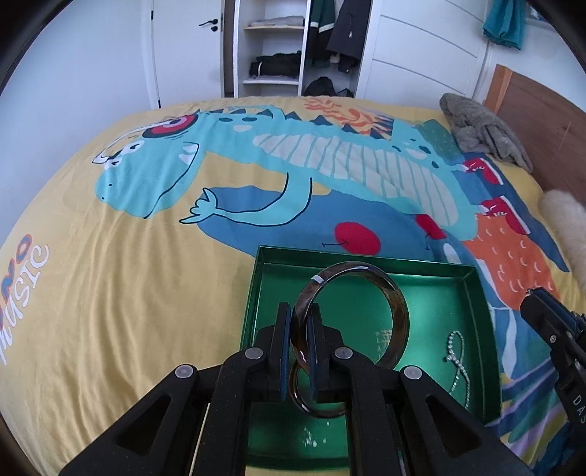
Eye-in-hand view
Q1. Depth estimate for pixel [399, 380], please. [meters] A rough figure will do.
A1. 0.06 metres

Q2. Which sits closer to the camera, pixel [107, 256] or pixel [385, 155], in this frame?
A2. pixel [107, 256]

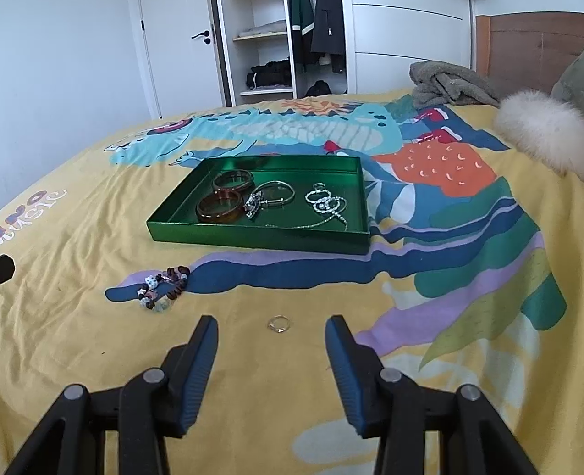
Q3. Depth estimate for pixel [287, 455], please. [meters] A rough figure will do.
A3. 0.16 metres

Q4. Which sits closer to the camera, pixel [171, 299] or pixel [320, 15], in this frame?
A4. pixel [171, 299]

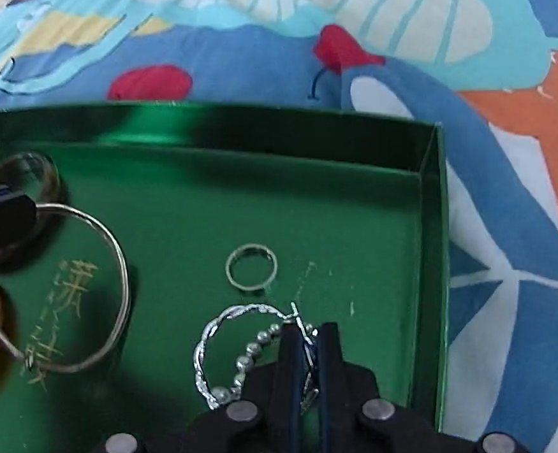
Q5. Depth estimate for pixel [277, 404], please. [meters] A rough figure will do.
A5. 0.08 metres

Q6. Which sits closer to the camera, pixel [209, 309] or pixel [552, 120], in this frame?
A6. pixel [209, 309]

